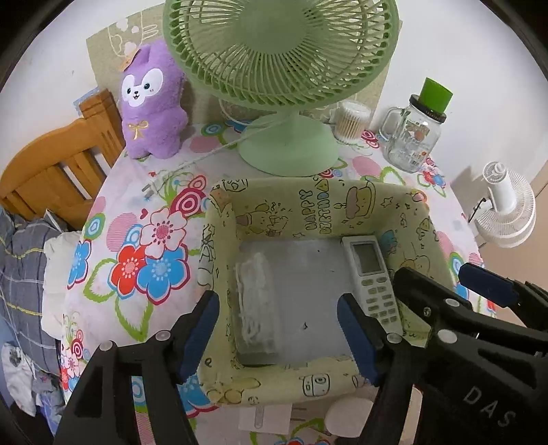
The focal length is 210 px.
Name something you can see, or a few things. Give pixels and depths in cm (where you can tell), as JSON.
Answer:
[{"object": "purple plush", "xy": [152, 103], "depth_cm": 23.4}, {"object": "green desk fan", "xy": [281, 68], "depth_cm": 13.6}, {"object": "white remote control", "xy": [372, 277], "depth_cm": 20.1}, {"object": "yellow cartoon-print fabric box", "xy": [319, 205], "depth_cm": 18.6}, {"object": "clear plastic case", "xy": [255, 301]}]

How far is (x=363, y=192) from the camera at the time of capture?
0.175 metres

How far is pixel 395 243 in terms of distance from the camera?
20.3 cm

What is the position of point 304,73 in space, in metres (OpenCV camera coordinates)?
(0.024, -0.145, 0.140)

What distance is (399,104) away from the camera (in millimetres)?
338

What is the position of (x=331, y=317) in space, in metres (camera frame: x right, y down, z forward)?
(0.057, 0.080, 0.202)

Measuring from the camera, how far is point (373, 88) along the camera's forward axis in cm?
31.5

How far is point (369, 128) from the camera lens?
400 millimetres

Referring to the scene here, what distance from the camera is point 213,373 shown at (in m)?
0.097

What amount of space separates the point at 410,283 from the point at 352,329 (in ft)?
0.138

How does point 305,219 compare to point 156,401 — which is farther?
point 305,219

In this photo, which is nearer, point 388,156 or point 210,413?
point 210,413

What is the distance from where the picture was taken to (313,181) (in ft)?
0.545

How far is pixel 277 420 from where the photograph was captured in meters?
0.135

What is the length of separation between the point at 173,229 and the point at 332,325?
0.727 ft

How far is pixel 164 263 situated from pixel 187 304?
6.1cm

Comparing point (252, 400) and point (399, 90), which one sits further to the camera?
point (399, 90)

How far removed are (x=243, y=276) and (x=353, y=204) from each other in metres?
0.119
